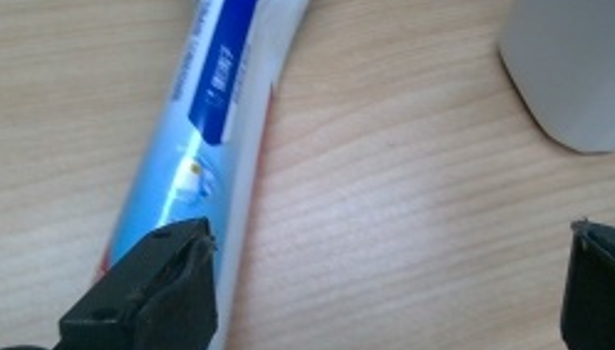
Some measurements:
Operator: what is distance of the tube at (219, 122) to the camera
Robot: ~5.9 in
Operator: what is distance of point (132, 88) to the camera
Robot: ~8.0 in
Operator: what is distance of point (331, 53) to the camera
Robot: ~8.5 in
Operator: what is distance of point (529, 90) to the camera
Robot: ~7.9 in
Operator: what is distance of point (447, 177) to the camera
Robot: ~7.4 in
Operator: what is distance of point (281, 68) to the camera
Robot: ~8.0 in
